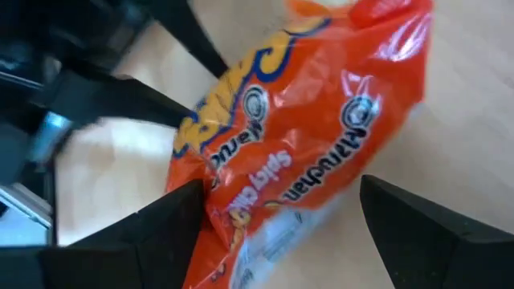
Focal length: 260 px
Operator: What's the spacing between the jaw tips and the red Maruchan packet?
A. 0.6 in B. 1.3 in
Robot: B
